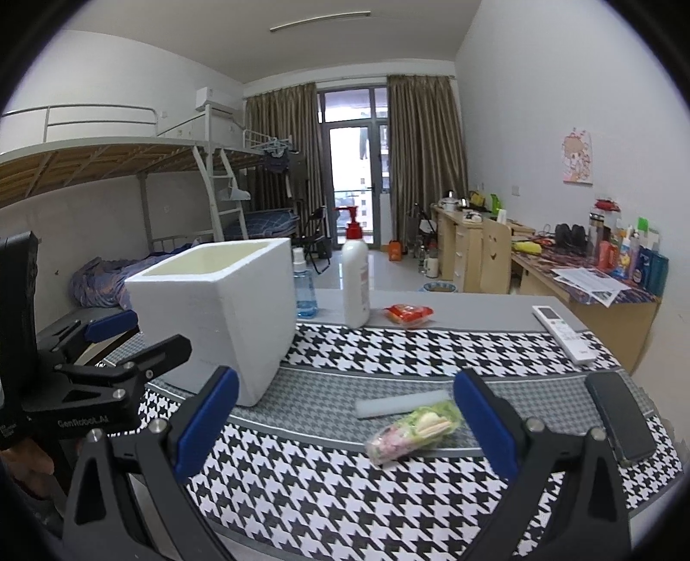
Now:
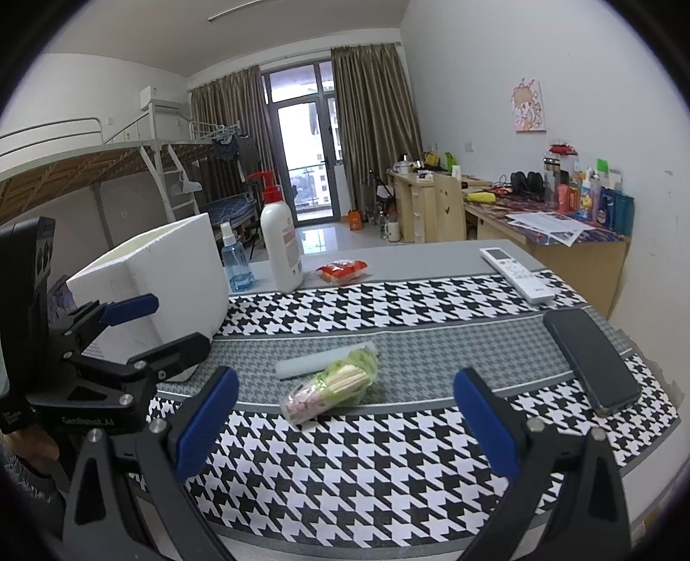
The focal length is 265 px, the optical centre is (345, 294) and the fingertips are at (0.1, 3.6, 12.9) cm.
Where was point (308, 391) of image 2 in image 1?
[400, 436]
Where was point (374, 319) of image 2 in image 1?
[443, 368]
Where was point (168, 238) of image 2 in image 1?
[255, 262]
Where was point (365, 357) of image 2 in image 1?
[450, 407]
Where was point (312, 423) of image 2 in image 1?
[393, 463]
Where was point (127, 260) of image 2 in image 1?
[217, 281]
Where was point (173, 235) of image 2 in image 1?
[259, 260]
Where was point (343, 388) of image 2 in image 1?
[430, 434]
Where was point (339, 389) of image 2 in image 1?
[427, 435]
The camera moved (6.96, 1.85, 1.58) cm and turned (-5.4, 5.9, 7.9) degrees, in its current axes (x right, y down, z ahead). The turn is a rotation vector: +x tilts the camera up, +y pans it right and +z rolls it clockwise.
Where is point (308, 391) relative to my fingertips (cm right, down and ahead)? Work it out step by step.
Same point in image 1: (400, 436)
Lens distortion: too large to triangulate
Depth by eye ≈ 19.7 cm
Right of the camera ≈ -2.9 cm
Down from the camera ≈ 7.6 cm
From the fingertips = (right, down, depth) - fingertips = (-2.9, 7.6, 19.7) - (0.1, 3.6, 12.9) = (-3.0, 4.0, 6.8) cm
Between the fingers? no
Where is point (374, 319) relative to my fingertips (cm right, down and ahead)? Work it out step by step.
Same point in image 1: (443, 368)
Lens distortion: too large to triangulate
Depth by eye ≈ 33.1 cm
Right of the camera = (x - centre x) × depth / focal length = (374 - 345) × 33.1 / 265 = 3.6 cm
Down from the camera = (y - centre y) × depth / focal length = (319 - 294) × 33.1 / 265 = 3.1 cm
From the fingertips = (right, down, depth) - fingertips = (3.6, 3.1, 33.1) - (0.1, 3.6, 12.9) = (3.5, -0.5, 20.2) cm
Between the fingers? no
